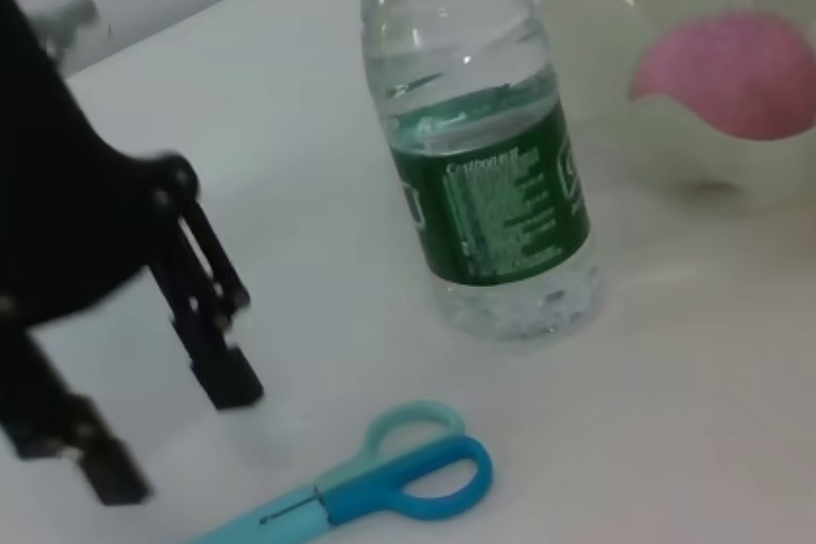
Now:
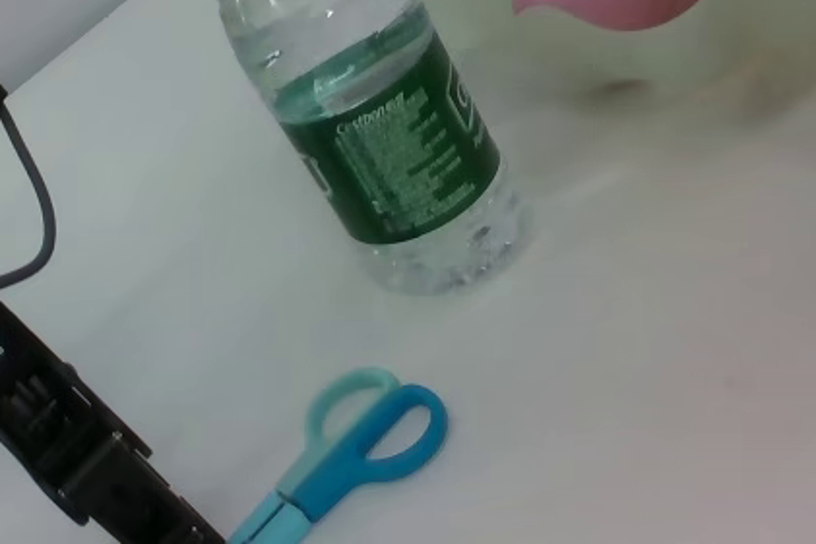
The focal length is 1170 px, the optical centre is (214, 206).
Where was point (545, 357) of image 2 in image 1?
[594, 425]
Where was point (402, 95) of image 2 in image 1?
[516, 150]
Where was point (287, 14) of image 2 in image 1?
[425, 50]
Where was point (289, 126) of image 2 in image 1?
[400, 154]
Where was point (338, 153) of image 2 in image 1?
[441, 191]
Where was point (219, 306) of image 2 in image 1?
[283, 306]
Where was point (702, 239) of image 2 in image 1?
[767, 350]
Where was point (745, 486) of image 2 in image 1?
out of view
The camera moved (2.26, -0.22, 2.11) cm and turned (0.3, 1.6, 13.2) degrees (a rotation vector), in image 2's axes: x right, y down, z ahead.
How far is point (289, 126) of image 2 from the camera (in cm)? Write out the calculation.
In image 1: (400, 154)
Lens distortion: small
With the camera's turn undone = (400, 154) rotated by (-0.3, -1.6, -13.2) degrees = (351, 123)
Shift in x = 351 − 289 = 62 px
Pixels from centre = 351 − 214 = 137 px
Depth = (focal length × move right − pixels from centre × move ahead) ÷ shift = (1170 × 2.26 − 137 × 2.11) ÷ 62 = (2644.2 − 289.07) ÷ 62 = 2355.13 ÷ 62 = 38.0 cm
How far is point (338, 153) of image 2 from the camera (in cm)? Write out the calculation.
In image 1: (441, 191)
Lens distortion: small
With the camera's turn undone = (441, 191) rotated by (-0.3, -1.6, -13.2) degrees = (399, 150)
Shift in x = 399 − 338 = 61 px
Pixels from centre = 399 − 214 = 185 px
Depth = (focal length × move right − pixels from centre × move ahead) ÷ shift = (1170 × 2.26 − 185 × 2.11) ÷ 61 = (2644.2 − 390.35) ÷ 61 = 2253.85 ÷ 61 = 36.9 cm
